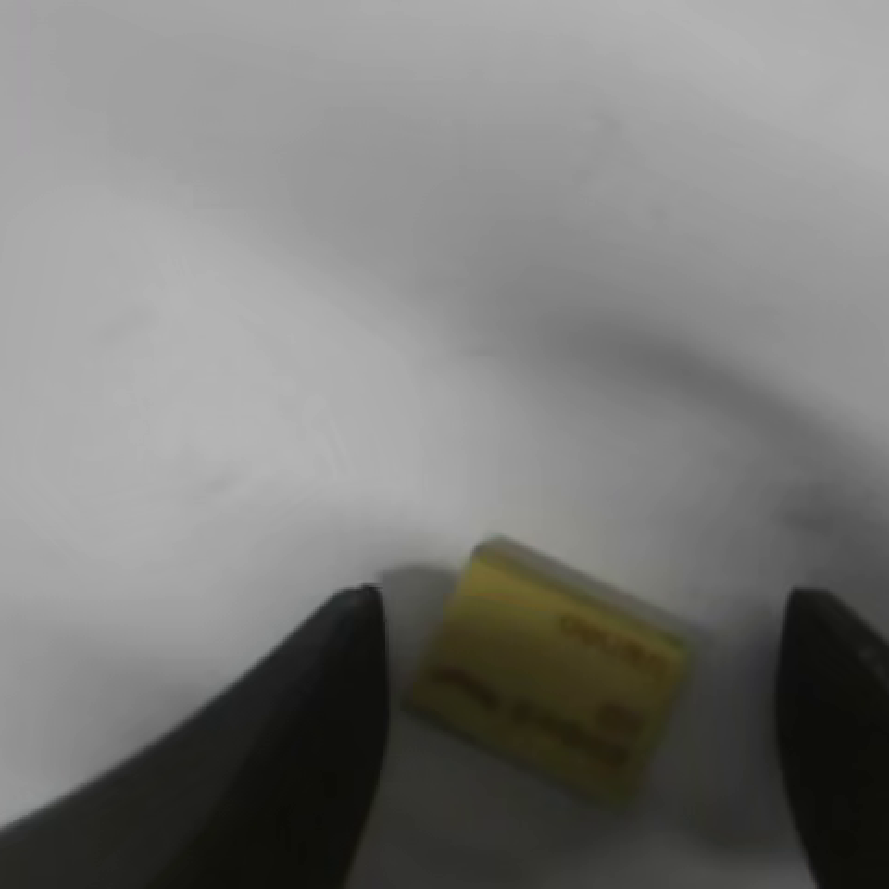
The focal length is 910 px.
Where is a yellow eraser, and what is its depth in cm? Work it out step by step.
Pixel: (543, 671)
Edge pixels: (445, 619), (665, 723)
Size in pixels = √((665 − 445)² + (723 − 619)²) = 243 px
Actual size ≈ 3.2 cm
Depth = focal length × actual size ÷ size in pixels = 910 × 3.2 ÷ 243 = 12.0 cm
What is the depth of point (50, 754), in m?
0.127
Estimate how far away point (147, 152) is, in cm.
13.1
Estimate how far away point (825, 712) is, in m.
0.100
